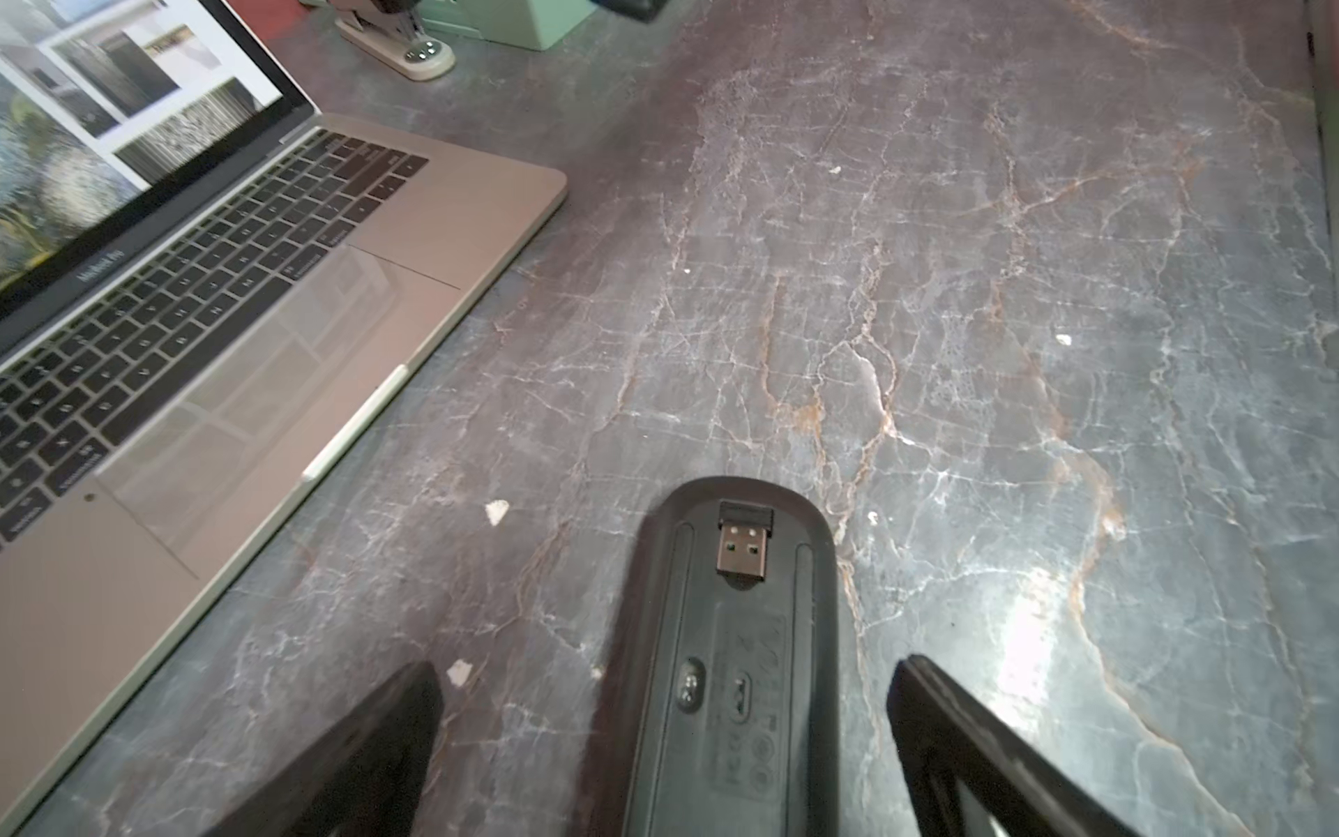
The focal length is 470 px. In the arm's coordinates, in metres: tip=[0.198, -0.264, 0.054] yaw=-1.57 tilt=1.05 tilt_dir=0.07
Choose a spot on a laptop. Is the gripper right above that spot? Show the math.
Laptop: pixel (217, 376)
Spot straight below the gripper: (676, 688)
Error right in the picture ≈ -0.205 m
Error up in the picture ≈ 0.119 m
Picture right, in the arm's axes = (cos(yaw), sin(yaw)) = (cos(-1.57), sin(-1.57)) = (0.001, -1.000)
Picture up, in the arm's axes = (-sin(yaw), cos(yaw)) = (1.000, 0.001)
Move = error right * picture right + error up * picture up = -0.205 * (0.001, -1.000) + 0.119 * (1.000, 0.001) = (0.119, 0.205) m
Target = tip + move = (0.198, -0.264) + (0.119, 0.205) = (0.317, -0.059) m
Distance to move = sqrt(0.119^2 + 0.205^2) = 0.237 m
Lined up (within 0.02 m)? 0.237 >= 0.02, so no
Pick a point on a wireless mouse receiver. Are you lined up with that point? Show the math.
Wireless mouse receiver: pixel (743, 541)
Spot straight below the gripper: (676, 688)
Error right in the picture ≈ 0.019 m
Error up in the picture ≈ 0.033 m
Picture right, in the arm's axes = (cos(yaw), sin(yaw)) = (cos(-1.57), sin(-1.57)) = (0.001, -1.000)
Picture up, in the arm's axes = (-sin(yaw), cos(yaw)) = (1.000, 0.001)
Move = error right * picture right + error up * picture up = 0.019 * (0.001, -1.000) + 0.033 * (1.000, 0.001) = (0.033, -0.019) m
Target = tip + move = (0.198, -0.264) + (0.033, -0.019) = (0.231, -0.283) m
Distance to move = sqrt(0.033^2 + (-0.019)^2) = 0.038 m
Lined up (within 0.02 m)? 0.038 >= 0.02, so no
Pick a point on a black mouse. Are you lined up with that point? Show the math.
Black mouse: pixel (732, 711)
Spot straight below the gripper: (676, 688)
Error right in the picture ≈ 0.013 m
Error up in the picture ≈ -0.005 m
Picture right, in the arm's axes = (cos(yaw), sin(yaw)) = (cos(-1.57), sin(-1.57)) = (0.001, -1.000)
Picture up, in the arm's axes = (-sin(yaw), cos(yaw)) = (1.000, 0.001)
Move = error right * picture right + error up * picture up = 0.013 * (0.001, -1.000) + (-0.005) * (1.000, 0.001) = (-0.005, -0.013) m
Target = tip + move = (0.198, -0.264) + (-0.005, -0.013) = (0.193, -0.277) m
Distance to move = sqrt((-0.005)^2 + (-0.013)^2) = 0.014 m
Lined up (within 0.02 m)? 0.014 < 0.02, so yes
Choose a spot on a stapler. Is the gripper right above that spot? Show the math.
Stapler: pixel (406, 44)
Spot straight below the gripper: (676, 688)
Error right in the picture ≈ -0.194 m
Error up in the picture ≈ 0.398 m
Picture right, in the arm's axes = (cos(yaw), sin(yaw)) = (cos(-1.57), sin(-1.57)) = (0.001, -1.000)
Picture up, in the arm's axes = (-sin(yaw), cos(yaw)) = (1.000, 0.001)
Move = error right * picture right + error up * picture up = -0.194 * (0.001, -1.000) + 0.398 * (1.000, 0.001) = (0.398, 0.194) m
Target = tip + move = (0.198, -0.264) + (0.398, 0.194) = (0.596, -0.070) m
Distance to move = sqrt(0.398^2 + 0.194^2) = 0.443 m
Lined up (within 0.02 m)? 0.443 >= 0.02, so no
